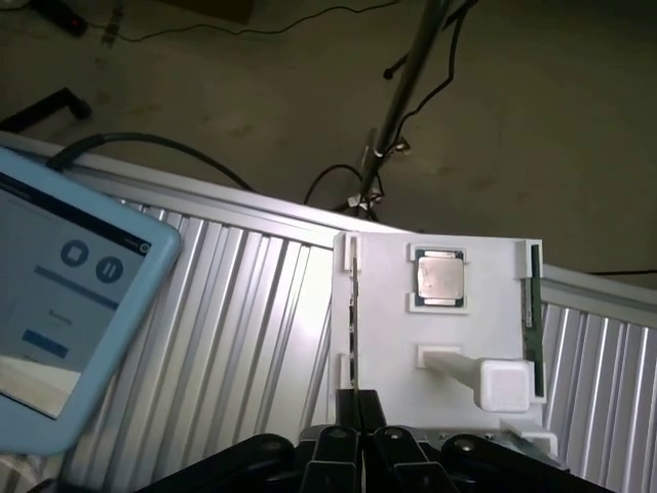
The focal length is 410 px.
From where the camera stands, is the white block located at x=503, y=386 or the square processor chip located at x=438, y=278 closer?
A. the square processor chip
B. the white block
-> B
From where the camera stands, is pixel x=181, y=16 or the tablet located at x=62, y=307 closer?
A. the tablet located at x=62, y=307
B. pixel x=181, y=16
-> A
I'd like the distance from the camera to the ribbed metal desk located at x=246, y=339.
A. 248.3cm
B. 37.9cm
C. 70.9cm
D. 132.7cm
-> B
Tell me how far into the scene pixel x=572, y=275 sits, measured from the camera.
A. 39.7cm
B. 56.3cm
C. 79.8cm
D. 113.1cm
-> A
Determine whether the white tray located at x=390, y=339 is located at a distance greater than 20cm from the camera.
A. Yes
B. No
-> A
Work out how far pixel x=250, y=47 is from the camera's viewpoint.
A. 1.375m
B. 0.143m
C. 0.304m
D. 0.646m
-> A
